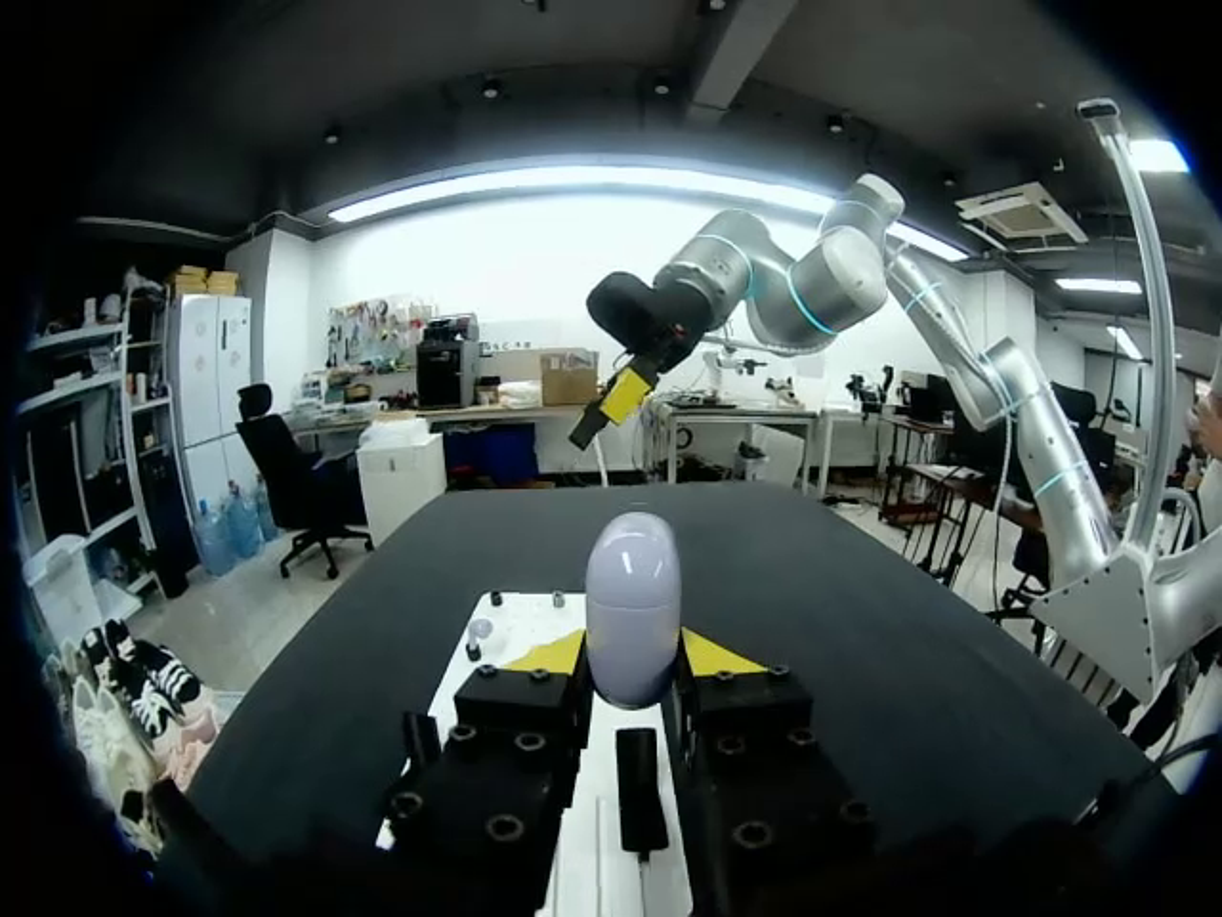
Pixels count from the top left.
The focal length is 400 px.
### Across, is the case at [634, 608] bigger than 0.06 m? Yes or no?
No

